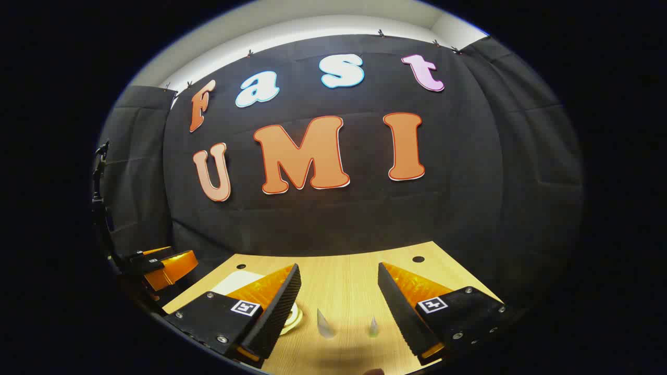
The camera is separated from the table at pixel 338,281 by 543 millimetres.
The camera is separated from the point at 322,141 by 585 millimetres.
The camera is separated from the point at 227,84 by 517 millimetres.
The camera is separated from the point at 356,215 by 676 millimetres.
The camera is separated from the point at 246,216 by 708 millimetres.
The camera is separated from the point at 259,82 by 524 millimetres.
